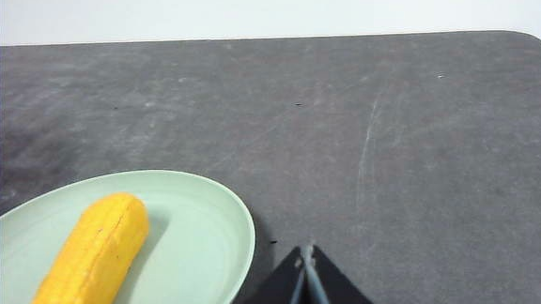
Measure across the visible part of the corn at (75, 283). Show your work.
Real size ≈ 3.9 cm
Endpoints: (50, 271), (112, 302)
Size in pixels = sqrt((112 - 50)^2 + (302 - 271)^2) = 69 px
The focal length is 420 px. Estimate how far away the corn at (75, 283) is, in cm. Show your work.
Depth = focal length * real size / size in pixels = 420 * 3.9 / 69 = 23.7 cm
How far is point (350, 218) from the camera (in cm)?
33.1
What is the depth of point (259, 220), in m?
0.34
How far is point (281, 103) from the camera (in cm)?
51.5
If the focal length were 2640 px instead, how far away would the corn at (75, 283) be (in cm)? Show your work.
Depth = focal length * real size / size in pixels = 2640 * 3.9 / 69 = 149.2 cm
